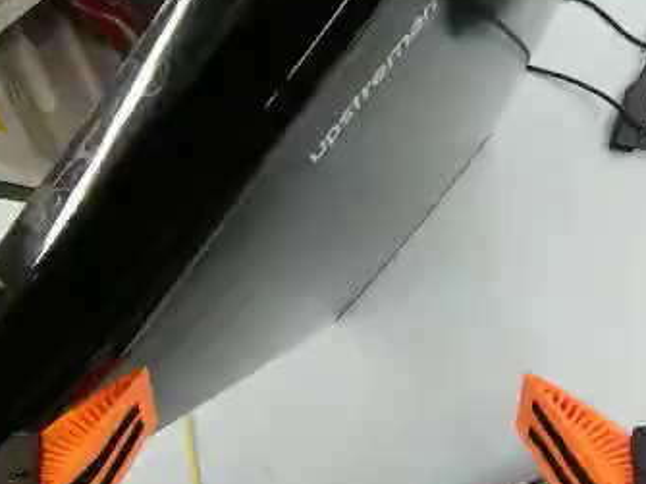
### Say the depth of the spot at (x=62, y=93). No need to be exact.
around 43 cm

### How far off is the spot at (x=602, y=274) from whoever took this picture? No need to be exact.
around 83 cm

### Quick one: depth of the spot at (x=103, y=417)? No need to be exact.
around 14 cm

